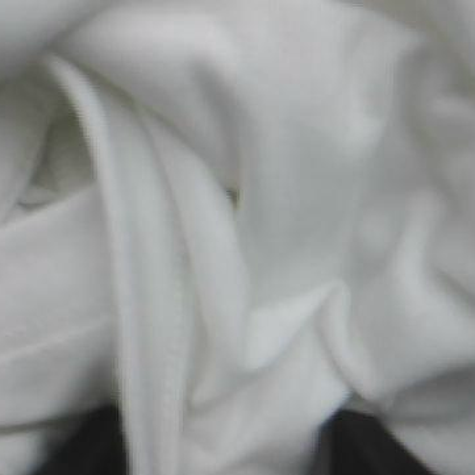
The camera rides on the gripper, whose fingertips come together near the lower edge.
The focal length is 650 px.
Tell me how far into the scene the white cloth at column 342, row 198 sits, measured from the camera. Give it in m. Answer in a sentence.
The white cloth at column 342, row 198 appears at a camera distance of 0.113 meters.

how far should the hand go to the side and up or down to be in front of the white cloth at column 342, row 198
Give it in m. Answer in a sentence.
To face the white cloth at column 342, row 198 head-on, the hand should translate 0.018 meters right and 0.046 meters up.

